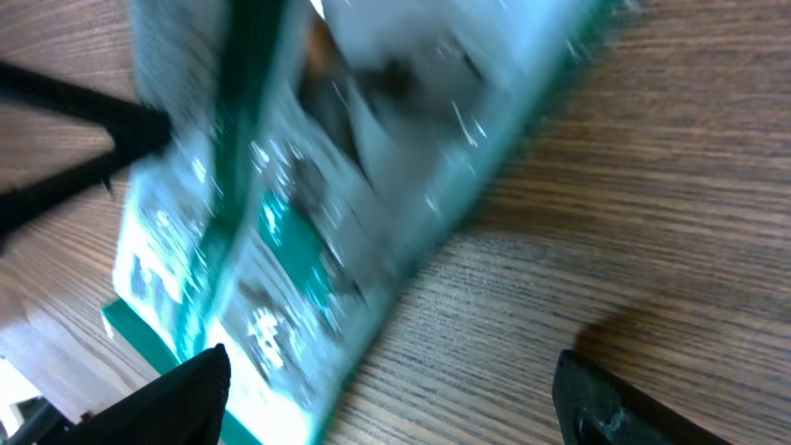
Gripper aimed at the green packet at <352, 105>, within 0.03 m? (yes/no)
No

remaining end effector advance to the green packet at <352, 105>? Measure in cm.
I'd say 3.7 cm.

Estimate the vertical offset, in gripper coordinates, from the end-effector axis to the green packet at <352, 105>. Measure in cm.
Move 5.5 cm up.

